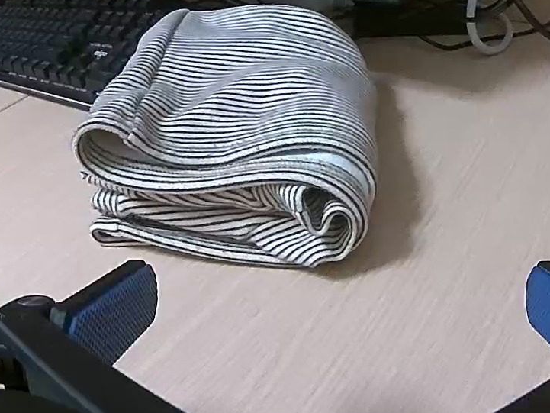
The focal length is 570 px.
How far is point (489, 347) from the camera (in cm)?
21.7
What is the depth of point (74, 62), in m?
0.482
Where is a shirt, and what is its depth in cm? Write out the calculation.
Location: (242, 140)
Endpoints: (74, 137), (375, 137)
Size in pixels = 375 - 74 = 301 px
Real size ~ 14.7 cm
Distance = focal length * real size / size in pixels = 570 * 14.7 / 301 = 27.8 cm
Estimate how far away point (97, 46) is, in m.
0.488
